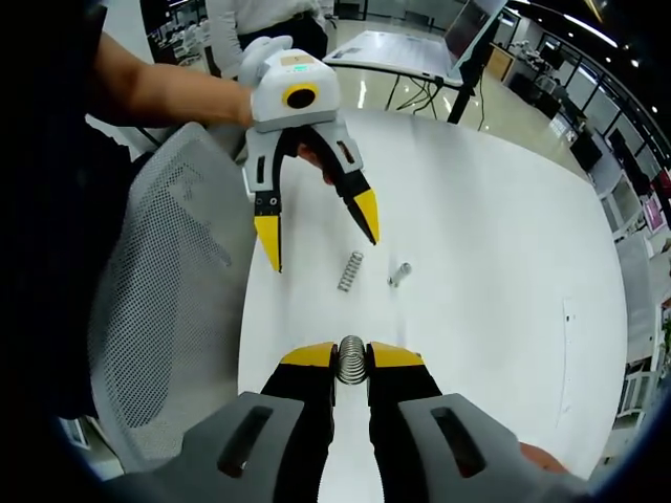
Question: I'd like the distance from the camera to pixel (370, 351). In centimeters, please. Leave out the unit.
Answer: 10.2

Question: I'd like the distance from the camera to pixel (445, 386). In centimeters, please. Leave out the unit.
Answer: 22.4

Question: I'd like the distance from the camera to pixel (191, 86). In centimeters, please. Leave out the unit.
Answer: 16.8

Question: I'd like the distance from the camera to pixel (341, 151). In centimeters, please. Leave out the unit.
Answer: 18.8

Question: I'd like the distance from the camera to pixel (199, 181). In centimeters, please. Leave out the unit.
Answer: 22.7

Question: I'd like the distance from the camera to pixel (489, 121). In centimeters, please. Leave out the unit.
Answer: 179.4

